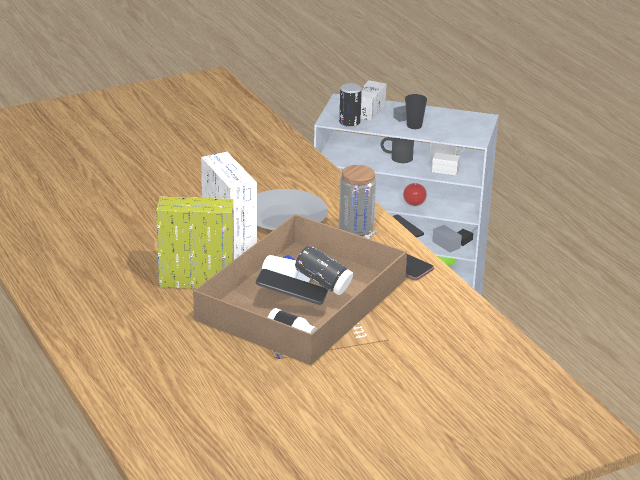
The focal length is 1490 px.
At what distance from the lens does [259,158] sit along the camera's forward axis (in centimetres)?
387.6

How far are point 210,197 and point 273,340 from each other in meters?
0.46

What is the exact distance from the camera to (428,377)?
3.06 m

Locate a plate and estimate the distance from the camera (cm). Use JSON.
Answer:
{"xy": [287, 206], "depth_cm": 364.9}

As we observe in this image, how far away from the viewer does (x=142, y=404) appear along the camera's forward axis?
2.96 metres

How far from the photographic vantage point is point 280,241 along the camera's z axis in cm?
344.5

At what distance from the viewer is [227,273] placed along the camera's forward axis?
129.03 inches

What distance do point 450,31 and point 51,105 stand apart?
10.646 feet

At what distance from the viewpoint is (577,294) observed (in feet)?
16.58

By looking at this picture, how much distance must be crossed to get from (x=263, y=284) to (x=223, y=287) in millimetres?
113

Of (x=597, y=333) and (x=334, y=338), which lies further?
(x=597, y=333)

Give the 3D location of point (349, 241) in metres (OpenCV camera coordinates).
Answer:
(0.068, 0.003, 3.415)

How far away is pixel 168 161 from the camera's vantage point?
3850mm

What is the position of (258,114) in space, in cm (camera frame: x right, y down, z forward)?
(-16.9, -34.5, 410.0)

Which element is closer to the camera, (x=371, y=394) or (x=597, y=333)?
(x=371, y=394)

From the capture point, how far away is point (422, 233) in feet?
15.85

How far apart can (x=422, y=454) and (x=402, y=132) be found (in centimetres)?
189.2

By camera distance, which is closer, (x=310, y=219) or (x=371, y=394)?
(x=371, y=394)
